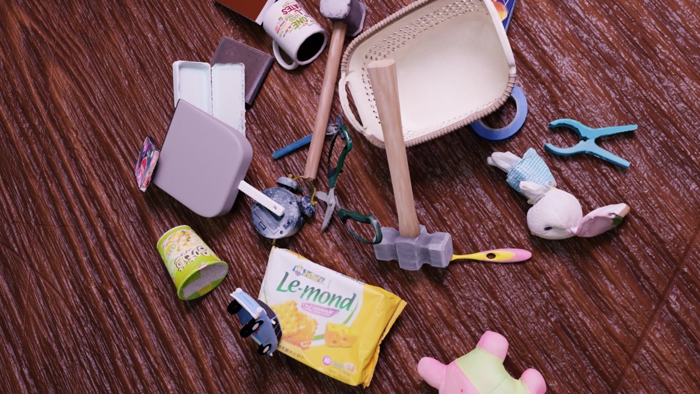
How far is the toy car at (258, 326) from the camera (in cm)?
75.6
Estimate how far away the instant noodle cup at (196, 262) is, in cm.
90.2
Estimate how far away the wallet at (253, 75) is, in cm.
93.5
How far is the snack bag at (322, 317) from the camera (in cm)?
82.6
